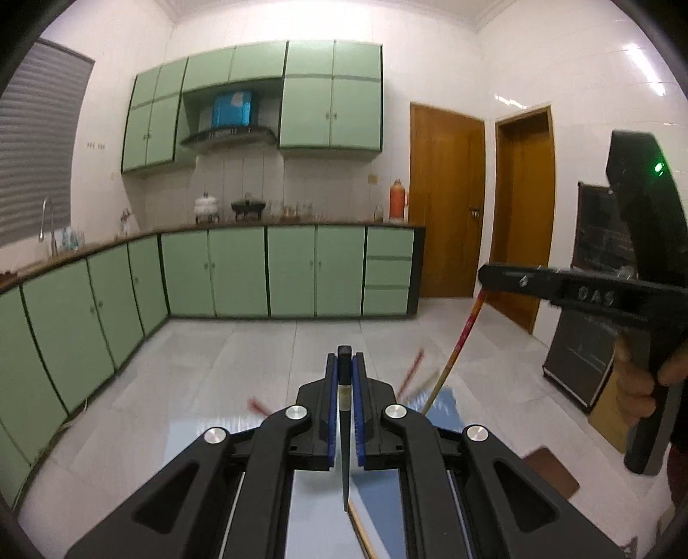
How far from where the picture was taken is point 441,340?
1838 mm

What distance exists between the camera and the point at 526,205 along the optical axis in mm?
2036

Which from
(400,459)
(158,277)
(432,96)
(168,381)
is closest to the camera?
(400,459)

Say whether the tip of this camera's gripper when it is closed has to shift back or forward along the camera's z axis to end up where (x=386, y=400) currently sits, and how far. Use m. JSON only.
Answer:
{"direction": "back", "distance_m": 0.042}

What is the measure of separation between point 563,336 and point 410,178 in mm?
1911

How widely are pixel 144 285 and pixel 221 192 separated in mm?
1131

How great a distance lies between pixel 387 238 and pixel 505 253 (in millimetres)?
1553

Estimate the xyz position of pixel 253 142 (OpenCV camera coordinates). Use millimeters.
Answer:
(-799, -1313, 1951)

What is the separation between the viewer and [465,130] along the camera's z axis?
217.9cm

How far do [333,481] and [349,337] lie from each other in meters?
1.536

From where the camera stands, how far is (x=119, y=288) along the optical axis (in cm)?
123.4

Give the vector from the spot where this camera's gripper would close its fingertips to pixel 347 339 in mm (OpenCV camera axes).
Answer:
(23, 296, 1723)

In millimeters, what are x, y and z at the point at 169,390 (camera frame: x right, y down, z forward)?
(-959, 536, 1141)

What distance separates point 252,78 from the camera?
4.852 ft

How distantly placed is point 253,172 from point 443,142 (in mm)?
1886

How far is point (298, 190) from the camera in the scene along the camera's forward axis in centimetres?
225.5

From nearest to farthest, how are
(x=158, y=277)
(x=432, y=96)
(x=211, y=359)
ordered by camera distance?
(x=211, y=359) < (x=158, y=277) < (x=432, y=96)

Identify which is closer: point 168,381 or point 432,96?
point 168,381

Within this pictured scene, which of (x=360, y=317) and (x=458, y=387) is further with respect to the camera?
(x=360, y=317)

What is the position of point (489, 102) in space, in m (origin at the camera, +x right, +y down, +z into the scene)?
(1.637, -2.148, 2.053)

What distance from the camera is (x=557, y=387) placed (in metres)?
1.180

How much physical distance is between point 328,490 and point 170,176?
283.3 cm

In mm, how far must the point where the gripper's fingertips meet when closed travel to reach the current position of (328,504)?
320

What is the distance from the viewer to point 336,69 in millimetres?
1527

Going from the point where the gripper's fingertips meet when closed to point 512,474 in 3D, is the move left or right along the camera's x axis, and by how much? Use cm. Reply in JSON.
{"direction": "right", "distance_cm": 4.5}

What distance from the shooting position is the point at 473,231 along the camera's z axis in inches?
100.55

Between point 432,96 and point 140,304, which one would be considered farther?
point 432,96
